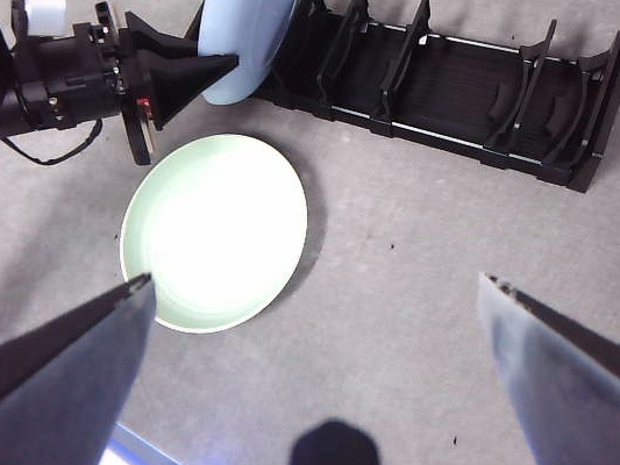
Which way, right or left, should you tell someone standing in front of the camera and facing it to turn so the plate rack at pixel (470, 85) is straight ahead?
left
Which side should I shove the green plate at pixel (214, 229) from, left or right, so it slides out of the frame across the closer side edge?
right
